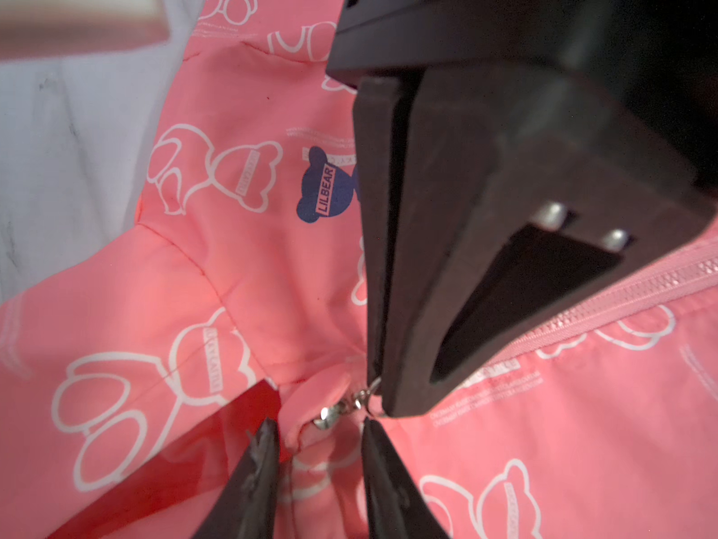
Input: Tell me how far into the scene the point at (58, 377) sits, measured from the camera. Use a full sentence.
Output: By my estimate, the point at (58, 377) is 107 millimetres from the camera.
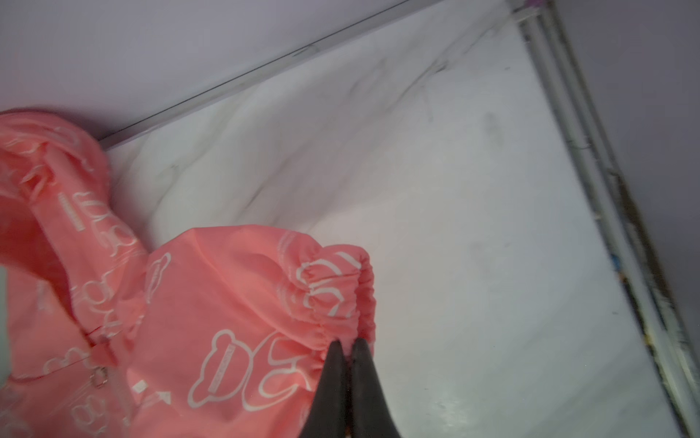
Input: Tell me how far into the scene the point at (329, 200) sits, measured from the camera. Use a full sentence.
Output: By my estimate, the point at (329, 200) is 261 millimetres from the camera.
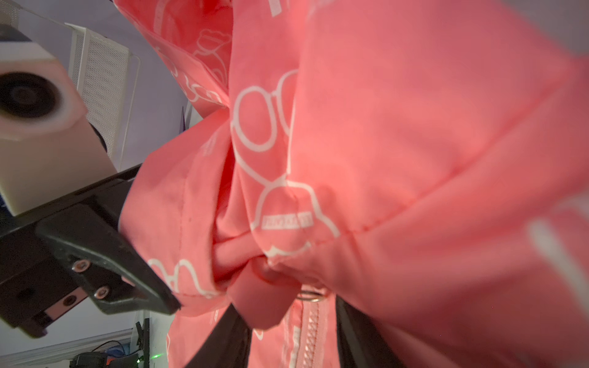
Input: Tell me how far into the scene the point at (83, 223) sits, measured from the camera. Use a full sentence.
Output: By my estimate, the point at (83, 223) is 111 millimetres from the camera.
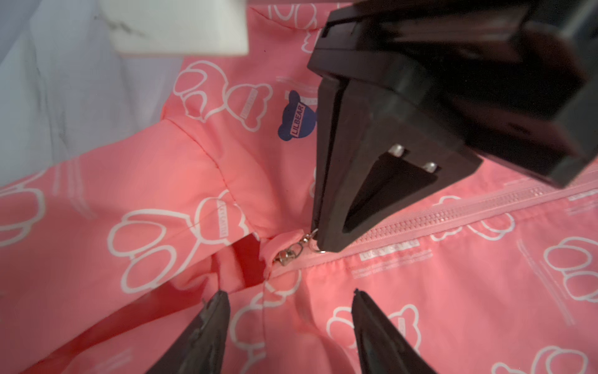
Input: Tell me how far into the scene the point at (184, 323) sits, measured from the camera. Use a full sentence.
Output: By my estimate, the point at (184, 323) is 110 millimetres from the camera.
